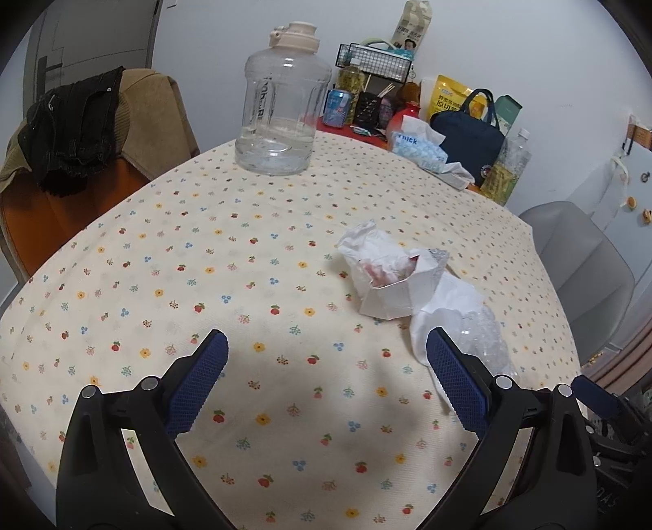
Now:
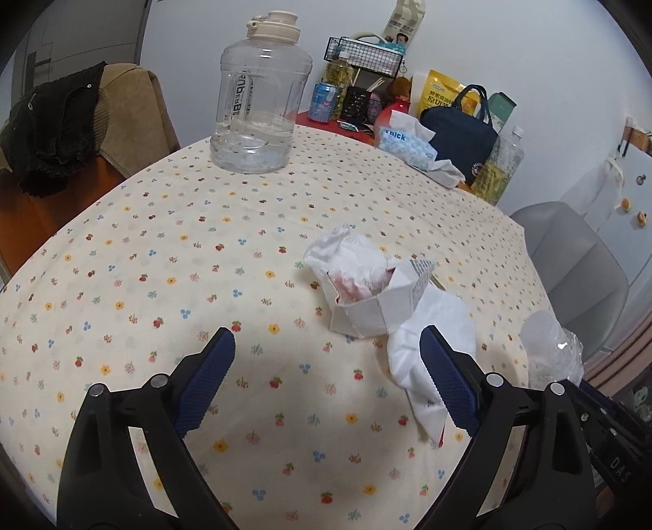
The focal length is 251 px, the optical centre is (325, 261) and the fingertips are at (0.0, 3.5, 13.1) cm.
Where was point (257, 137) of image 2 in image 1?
[280, 141]
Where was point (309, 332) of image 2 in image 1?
[341, 315]
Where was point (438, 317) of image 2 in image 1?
[455, 303]
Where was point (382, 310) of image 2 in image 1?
[409, 292]
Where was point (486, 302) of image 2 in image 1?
[497, 293]
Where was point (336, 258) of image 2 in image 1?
[362, 250]
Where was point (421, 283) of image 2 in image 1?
[440, 269]
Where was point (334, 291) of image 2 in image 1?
[365, 276]
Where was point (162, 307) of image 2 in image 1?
[203, 293]
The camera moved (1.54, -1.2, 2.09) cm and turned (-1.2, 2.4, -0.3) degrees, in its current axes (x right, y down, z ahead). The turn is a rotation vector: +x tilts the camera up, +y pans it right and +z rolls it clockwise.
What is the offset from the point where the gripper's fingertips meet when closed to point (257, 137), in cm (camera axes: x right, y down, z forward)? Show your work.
Match in image 1: (280, 141)
Lens distortion: too large to triangulate
Depth by eye ≈ 28.6 cm
Right of the camera ≈ -8.7 cm
Down from the camera ≈ -15.8 cm
Offset = (right, down, depth) - fingertips = (-8.7, -15.8, 28.6) - (0.0, 3.5, 13.1) = (-8.7, -19.3, 15.5) cm
Would the fingertips close on that exact spot? no
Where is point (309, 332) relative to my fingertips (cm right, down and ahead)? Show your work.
Match in image 1: (341, 315)
Lens distortion: small
With the camera's turn undone = (341, 315) rotated by (1.2, -2.4, 0.3) degrees = (330, 309)
Parallax in y = 309 - 332 = -23 px
Pixels from centre = 309 - 261 = 48 px
Depth = (focal length * move down - pixels from centre * move ahead) / parallax = (251 * (-1.2) - 48 * 2.09) / (-23) = (-301.2 - 100.32) / (-23) = -401.52 / (-23) = 17.5 cm
Right of the camera ≈ -1.2 cm
Down from the camera ≈ 5.1 cm
Offset = (right, down, depth) - fingertips = (-1.2, 5.1, 17.5) - (0.0, 3.5, 13.1) = (-1.2, 1.6, 4.4) cm
Would the fingertips close on that exact spot? no
